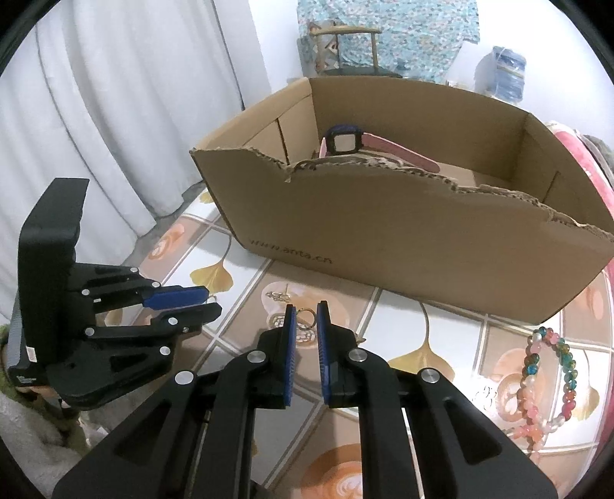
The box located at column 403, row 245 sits 0.13m from the camera.
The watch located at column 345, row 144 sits 0.29m from the camera.
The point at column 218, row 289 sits 0.20m from the camera.
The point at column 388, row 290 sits 0.18m from the camera.
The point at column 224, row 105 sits 1.25m from the camera.
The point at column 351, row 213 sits 0.13m from the camera.
